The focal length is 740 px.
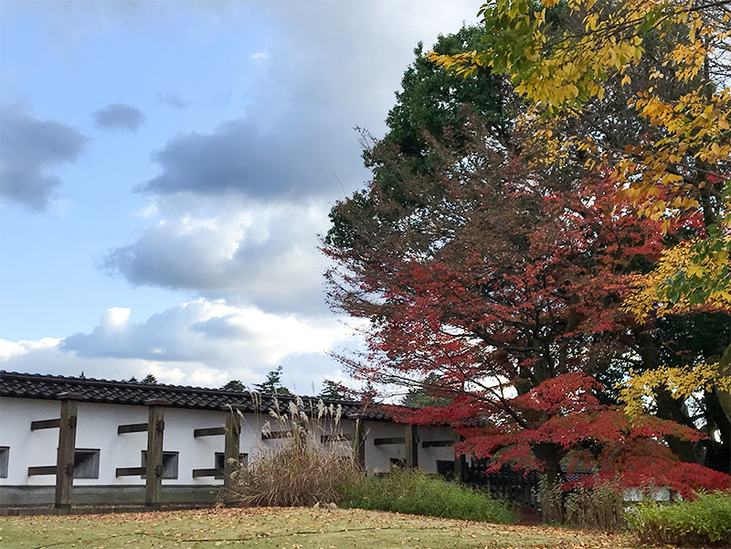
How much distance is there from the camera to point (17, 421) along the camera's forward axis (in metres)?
12.5

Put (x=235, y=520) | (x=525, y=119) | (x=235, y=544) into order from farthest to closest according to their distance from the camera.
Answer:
1. (x=525, y=119)
2. (x=235, y=520)
3. (x=235, y=544)

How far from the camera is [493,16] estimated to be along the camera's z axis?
5.62 meters

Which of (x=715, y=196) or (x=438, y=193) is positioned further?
(x=438, y=193)

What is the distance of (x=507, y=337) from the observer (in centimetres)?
1431

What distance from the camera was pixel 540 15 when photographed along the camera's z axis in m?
5.77

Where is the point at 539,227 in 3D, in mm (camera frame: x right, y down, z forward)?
(3024, -818, 12906)

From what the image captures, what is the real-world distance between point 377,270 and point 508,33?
953cm

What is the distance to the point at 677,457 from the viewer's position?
1277 centimetres

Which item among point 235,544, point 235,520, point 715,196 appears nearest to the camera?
point 235,544

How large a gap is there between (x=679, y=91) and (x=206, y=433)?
1038 cm

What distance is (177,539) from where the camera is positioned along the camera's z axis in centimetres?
731

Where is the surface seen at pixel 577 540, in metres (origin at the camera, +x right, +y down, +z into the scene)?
(2.28, 2.87, 8.02)

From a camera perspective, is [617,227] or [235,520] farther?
[617,227]

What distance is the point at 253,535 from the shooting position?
7297mm

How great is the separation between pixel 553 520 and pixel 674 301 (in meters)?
6.98

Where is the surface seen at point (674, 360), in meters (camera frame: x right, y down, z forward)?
(6.37, 1.78, 15.30)

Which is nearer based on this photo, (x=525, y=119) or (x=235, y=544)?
(x=235, y=544)

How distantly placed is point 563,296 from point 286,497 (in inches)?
250

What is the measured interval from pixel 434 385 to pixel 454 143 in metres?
5.59

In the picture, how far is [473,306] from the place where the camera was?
12938 mm

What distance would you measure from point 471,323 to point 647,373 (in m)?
3.25

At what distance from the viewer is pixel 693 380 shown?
10.8 meters
